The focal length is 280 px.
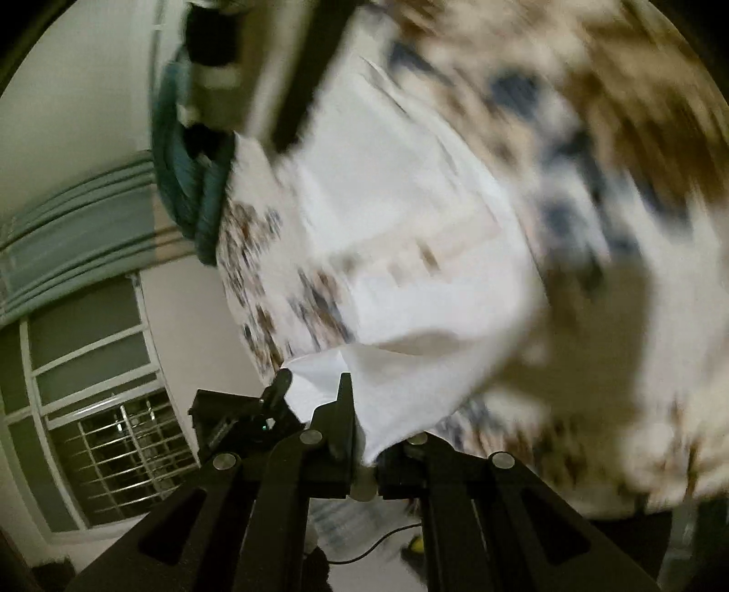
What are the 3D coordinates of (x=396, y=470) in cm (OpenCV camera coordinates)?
(1.0, 4.6, 6.8)

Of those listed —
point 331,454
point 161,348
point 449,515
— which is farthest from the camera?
point 161,348

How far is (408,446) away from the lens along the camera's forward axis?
75 mm

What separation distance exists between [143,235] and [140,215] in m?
0.167

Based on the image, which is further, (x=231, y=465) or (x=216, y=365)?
(x=216, y=365)

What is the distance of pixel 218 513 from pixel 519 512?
0.215 ft

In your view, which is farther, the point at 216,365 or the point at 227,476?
the point at 216,365

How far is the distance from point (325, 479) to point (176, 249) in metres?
1.831

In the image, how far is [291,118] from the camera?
333 millimetres

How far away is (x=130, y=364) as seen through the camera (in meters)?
1.298

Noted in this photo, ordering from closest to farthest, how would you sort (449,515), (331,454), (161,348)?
(449,515), (331,454), (161,348)

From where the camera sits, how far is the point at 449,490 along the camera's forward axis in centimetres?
5.4

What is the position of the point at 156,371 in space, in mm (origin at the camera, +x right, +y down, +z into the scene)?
(-1272, 399, 1365)

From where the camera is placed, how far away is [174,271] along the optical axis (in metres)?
1.478

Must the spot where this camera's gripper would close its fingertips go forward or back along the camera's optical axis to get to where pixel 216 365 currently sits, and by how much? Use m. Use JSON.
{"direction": "forward", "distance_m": 1.338}

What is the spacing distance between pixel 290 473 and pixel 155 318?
1.812 m

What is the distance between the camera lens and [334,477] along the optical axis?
0.064 meters

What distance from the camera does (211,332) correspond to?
4.916ft

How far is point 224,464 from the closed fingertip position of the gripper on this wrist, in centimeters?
8.0

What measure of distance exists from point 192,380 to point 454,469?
171.5 centimetres

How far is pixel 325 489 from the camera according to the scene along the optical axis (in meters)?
0.062

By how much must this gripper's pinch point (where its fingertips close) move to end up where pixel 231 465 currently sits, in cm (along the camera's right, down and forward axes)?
(-3.5, 0.5, -7.0)

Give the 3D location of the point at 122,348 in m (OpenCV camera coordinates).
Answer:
(-1.524, 0.258, 1.289)

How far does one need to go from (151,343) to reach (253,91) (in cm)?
166.4

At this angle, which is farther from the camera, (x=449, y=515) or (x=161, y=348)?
(x=161, y=348)

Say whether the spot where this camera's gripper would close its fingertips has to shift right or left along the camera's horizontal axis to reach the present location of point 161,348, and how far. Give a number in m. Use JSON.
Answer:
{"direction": "left", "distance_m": 1.200}

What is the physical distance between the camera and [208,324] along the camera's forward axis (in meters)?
1.506
